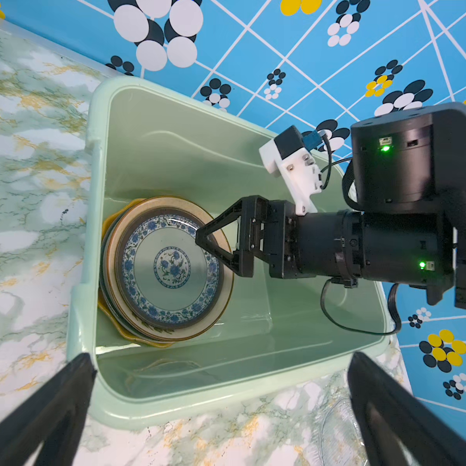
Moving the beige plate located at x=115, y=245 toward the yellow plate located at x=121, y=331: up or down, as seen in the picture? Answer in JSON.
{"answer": "down"}
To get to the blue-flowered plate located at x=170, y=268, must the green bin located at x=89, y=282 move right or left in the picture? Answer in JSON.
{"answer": "right"}
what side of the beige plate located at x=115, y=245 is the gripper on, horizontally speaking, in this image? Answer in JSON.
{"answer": "right"}
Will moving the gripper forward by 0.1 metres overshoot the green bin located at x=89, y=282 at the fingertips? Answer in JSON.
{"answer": true}
